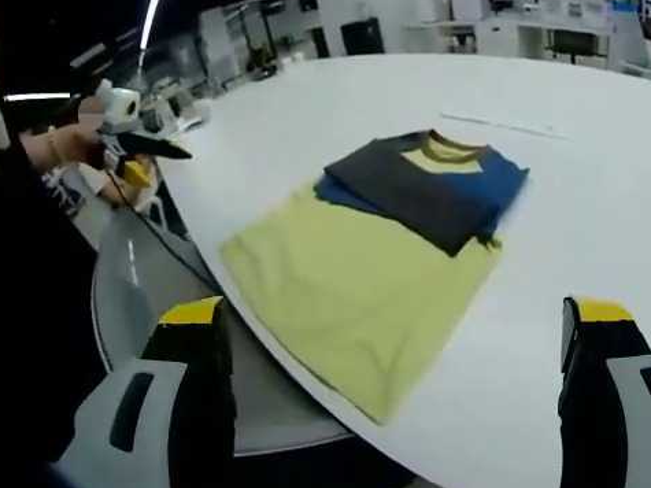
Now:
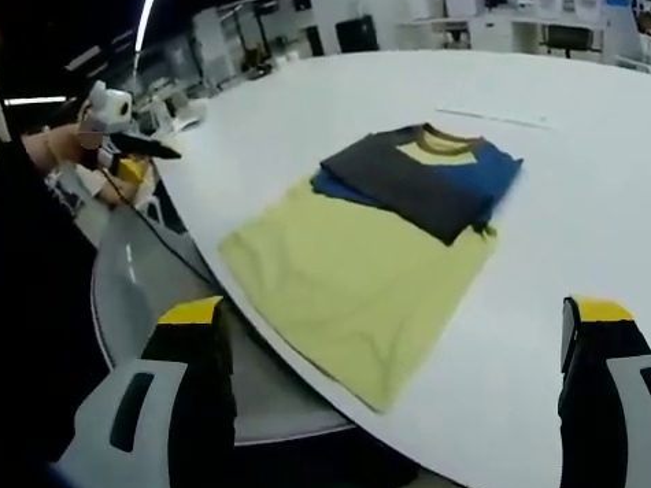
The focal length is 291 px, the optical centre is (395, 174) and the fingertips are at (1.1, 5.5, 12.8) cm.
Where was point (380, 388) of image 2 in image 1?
[381, 399]
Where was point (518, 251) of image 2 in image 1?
[524, 260]
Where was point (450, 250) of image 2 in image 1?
[454, 261]
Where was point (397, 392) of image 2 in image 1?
[398, 402]
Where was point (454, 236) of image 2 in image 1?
[458, 247]
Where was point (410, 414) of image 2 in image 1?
[411, 424]
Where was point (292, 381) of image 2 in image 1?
[292, 388]
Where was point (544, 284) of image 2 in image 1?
[549, 296]
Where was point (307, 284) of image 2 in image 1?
[310, 290]
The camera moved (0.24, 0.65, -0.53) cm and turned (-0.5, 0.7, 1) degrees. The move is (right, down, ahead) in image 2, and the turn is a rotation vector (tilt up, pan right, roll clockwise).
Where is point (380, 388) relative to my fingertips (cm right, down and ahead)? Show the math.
In image 1: (381, 399)
Lens distortion: too large to triangulate
Depth: about 20.9 cm
Right of the camera: about -1.3 cm
Down from the camera: about 19.2 cm
From the fingertips = (right, down, depth) - fingertips = (-1.3, 19.2, 20.9) - (1.1, 5.5, 12.8) = (-2.4, 13.7, 8.1) cm
If I closed now, would that point be between the fingertips? no
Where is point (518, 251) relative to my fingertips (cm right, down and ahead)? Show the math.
In image 1: (524, 260)
Lens distortion: too large to triangulate
Depth: about 31.0 cm
Right of the camera: about 14.4 cm
Down from the camera: about 9.0 cm
From the fingertips = (right, down, depth) - fingertips = (14.4, 9.0, 31.0) - (1.1, 5.5, 12.8) = (13.3, 3.5, 18.2) cm
If I closed now, would that point be between the fingertips? no
